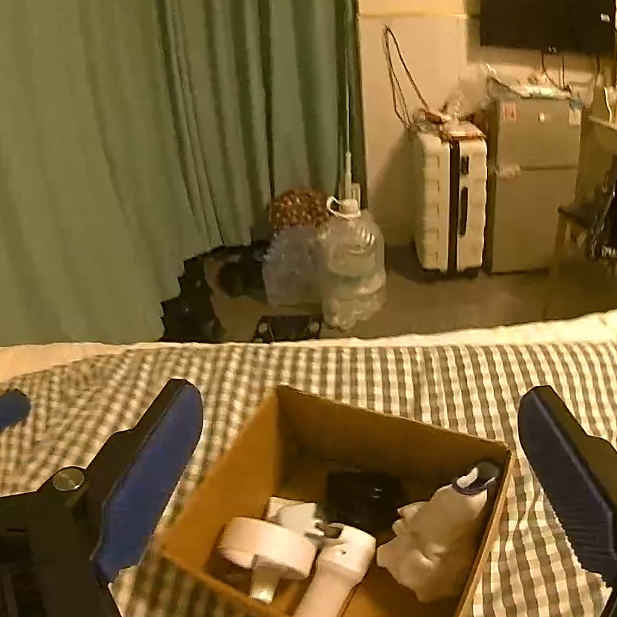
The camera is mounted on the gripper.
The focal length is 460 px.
how long is the white suitcase
Answer in m. Answer: 0.64 m
What's nearer the camera in this picture, the cardboard box or the white suitcase? Answer: the cardboard box
For the log: distance between the white suitcase near (448, 203) and the small fridge near (533, 180)? Answer in m. Answer: 0.38 m
I'm curious how wide the white suitcase is. Answer in m. Answer: 0.29 m
Quick one: the bed stand green curtains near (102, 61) or the small fridge, which is farther out from the camera? Answer: the small fridge
